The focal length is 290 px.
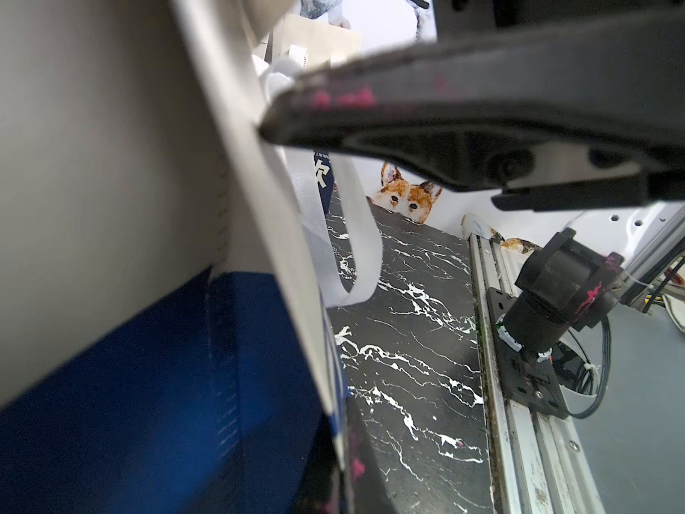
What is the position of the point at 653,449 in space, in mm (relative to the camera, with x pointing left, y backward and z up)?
(-358, -333, -207)

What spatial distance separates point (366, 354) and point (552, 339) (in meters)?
0.24

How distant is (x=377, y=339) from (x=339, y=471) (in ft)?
0.96

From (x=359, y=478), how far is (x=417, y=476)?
234 mm

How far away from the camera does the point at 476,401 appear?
12.69 inches

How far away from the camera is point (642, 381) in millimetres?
419

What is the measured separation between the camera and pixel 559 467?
0.29 m

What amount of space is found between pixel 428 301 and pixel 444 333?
2.19 inches

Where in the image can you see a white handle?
[358, 249]

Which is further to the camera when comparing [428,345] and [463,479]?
[428,345]

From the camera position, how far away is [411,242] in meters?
0.57

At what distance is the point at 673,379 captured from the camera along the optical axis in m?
0.44

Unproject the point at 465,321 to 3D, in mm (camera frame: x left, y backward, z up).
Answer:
(-181, -425, -88)

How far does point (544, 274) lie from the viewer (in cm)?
33.4

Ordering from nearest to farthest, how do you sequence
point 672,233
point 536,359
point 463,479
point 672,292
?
point 463,479
point 536,359
point 672,233
point 672,292

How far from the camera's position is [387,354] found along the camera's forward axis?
33.9cm

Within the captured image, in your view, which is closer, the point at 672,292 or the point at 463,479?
the point at 463,479

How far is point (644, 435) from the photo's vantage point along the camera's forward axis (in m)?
0.35
